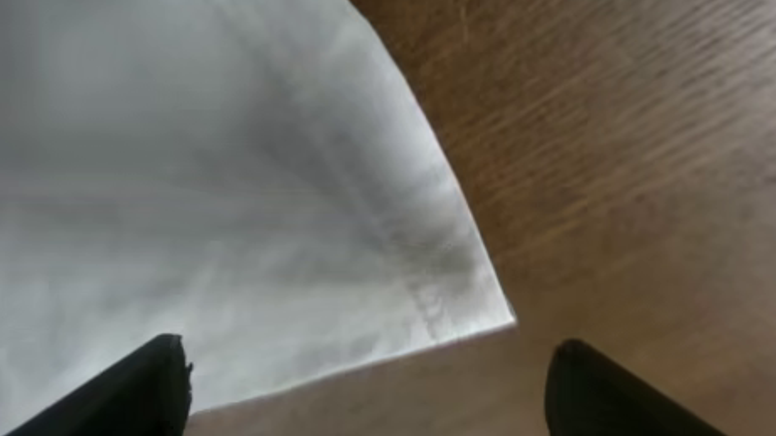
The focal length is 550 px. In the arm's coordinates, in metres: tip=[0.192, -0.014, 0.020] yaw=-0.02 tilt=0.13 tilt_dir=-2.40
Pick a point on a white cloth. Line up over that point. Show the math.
White cloth: at (138, 157)
Going straight down, the gripper lands at: (380, 250)
Offset right in the picture ~ -0.052 m
Offset up in the picture ~ 0.021 m
Picture right, in the arm's axes = (cos(yaw), sin(yaw)) = (cos(-0.02), sin(-0.02)) = (1.000, -0.020)
Picture up, in the arm's axes = (-sin(yaw), cos(yaw)) = (0.020, 1.000)
Move = offset right * picture right + offset up * picture up = -0.052 * (1.000, -0.020) + 0.021 * (0.020, 1.000) = (-0.052, 0.022) m
Target = tip + move = (0.192, -0.014) + (-0.052, 0.022) = (0.140, 0.008) m
Distance to move = sqrt((-0.052)**2 + 0.022**2) = 0.056 m
Lined up already (within 0.02 m)? 0.056 >= 0.02, so no
